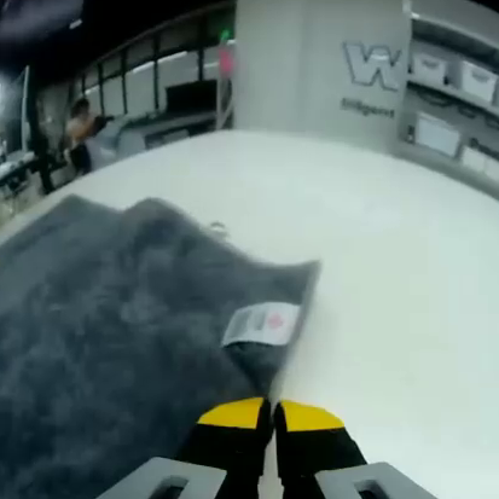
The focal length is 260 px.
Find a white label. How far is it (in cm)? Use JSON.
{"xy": [267, 323], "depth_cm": 13.5}
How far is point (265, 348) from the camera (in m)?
0.127
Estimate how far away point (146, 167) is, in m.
0.535
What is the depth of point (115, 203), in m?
0.372
